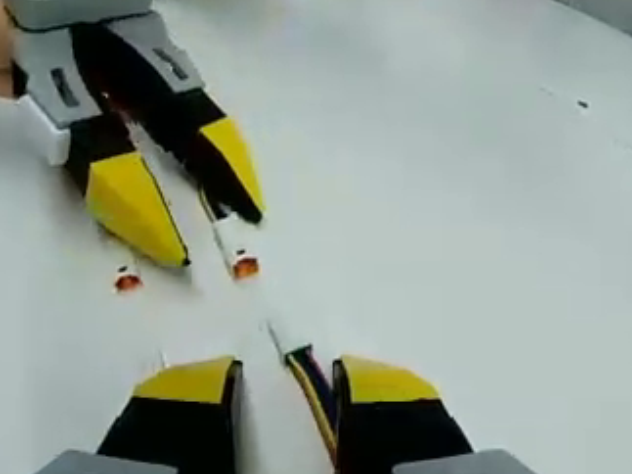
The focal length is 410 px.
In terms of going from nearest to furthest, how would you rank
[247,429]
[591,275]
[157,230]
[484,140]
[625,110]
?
1. [247,429]
2. [157,230]
3. [591,275]
4. [484,140]
5. [625,110]

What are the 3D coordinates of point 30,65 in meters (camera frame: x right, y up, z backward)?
(-0.124, 0.071, -0.137)

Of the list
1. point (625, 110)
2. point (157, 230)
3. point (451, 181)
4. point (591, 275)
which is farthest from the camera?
point (625, 110)

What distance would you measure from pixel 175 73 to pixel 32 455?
0.177 m

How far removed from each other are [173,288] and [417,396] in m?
0.107

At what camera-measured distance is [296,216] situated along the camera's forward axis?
19.4cm

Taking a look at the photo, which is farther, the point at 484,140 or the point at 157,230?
the point at 484,140

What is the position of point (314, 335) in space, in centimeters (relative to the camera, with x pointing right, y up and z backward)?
(0.0, -3.6, -14.9)

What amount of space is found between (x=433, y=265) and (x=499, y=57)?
32.1 cm

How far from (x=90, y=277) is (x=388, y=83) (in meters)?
0.255

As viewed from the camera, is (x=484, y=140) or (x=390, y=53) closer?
(x=484, y=140)

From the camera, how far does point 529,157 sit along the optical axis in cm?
24.3

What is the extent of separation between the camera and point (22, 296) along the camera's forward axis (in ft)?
0.475

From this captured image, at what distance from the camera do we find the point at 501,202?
0.209 metres

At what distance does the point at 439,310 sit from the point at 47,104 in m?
0.180

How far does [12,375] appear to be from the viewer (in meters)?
0.120

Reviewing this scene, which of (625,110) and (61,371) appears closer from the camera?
(61,371)

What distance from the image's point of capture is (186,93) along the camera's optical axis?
0.178 meters

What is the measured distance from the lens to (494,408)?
129 mm

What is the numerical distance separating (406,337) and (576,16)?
0.896 m

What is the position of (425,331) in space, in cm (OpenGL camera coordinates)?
(4.2, -3.7, -15.3)

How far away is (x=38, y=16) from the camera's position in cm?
13.2

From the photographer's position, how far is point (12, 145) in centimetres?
22.2
